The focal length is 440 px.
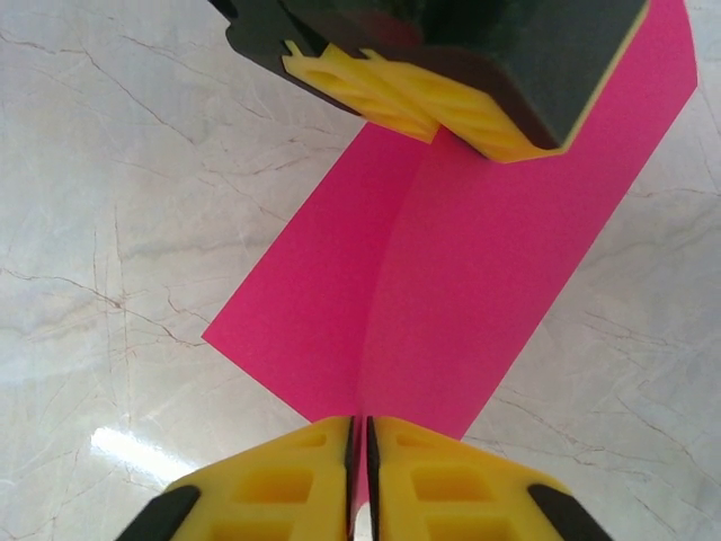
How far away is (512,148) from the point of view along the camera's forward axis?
0.089 meters

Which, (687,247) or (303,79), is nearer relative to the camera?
(303,79)

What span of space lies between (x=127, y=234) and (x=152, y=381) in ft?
0.182

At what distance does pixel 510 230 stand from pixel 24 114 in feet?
0.632

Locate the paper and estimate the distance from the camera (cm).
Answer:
(473, 259), 15.4 cm

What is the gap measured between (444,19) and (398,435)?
6.5 cm

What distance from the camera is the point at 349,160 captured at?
6.63 inches

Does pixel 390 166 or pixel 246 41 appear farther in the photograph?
pixel 390 166

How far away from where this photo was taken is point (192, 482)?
0.208ft

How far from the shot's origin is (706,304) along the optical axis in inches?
6.30

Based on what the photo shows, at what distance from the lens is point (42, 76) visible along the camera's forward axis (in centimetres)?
17.5

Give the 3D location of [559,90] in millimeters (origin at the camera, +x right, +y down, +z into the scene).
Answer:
(29, -26, 62)

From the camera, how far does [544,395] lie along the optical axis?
0.156 m

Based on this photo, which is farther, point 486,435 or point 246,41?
point 486,435

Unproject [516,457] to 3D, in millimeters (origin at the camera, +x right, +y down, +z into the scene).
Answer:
(56, 65, 154)

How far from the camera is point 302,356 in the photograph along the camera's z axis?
15.9 cm

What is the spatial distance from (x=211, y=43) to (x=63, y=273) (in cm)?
10.6

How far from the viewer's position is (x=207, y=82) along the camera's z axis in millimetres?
174
